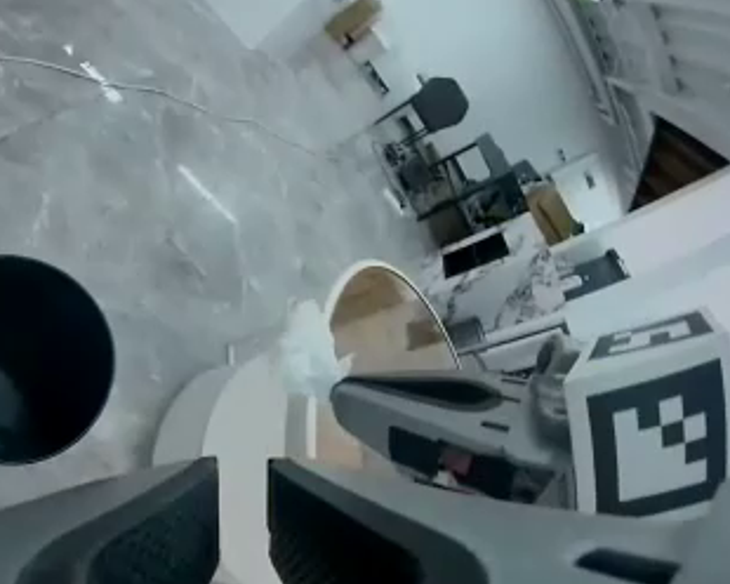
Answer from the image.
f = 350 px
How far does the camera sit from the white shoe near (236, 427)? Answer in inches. 20.1in
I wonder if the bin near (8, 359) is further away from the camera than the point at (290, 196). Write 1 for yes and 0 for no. 0
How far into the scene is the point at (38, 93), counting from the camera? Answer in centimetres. 49.2cm
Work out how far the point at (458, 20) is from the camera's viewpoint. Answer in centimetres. 386.7cm
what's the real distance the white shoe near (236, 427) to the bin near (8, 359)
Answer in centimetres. 37.2cm
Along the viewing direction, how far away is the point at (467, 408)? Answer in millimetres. 176mm
